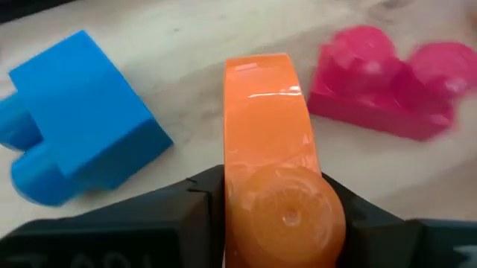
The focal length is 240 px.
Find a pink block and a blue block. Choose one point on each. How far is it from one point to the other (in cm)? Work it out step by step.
Pink block: at (387, 88), depth ≈ 11.1 cm
Blue block: at (74, 141), depth ≈ 9.1 cm
Difference across the image ≈ 13.4 cm
Depth difference = 11.1 - 9.1 = 2.0 cm
Straight-line distance = sqrt(difference across the image^2 + depth difference^2) = sqrt(13.4^2 + 2.0^2) = 13.5 cm
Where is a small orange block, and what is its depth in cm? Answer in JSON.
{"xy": [272, 185], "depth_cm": 6.3}
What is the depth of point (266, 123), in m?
0.084
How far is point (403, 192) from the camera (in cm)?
10.4
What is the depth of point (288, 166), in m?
0.075
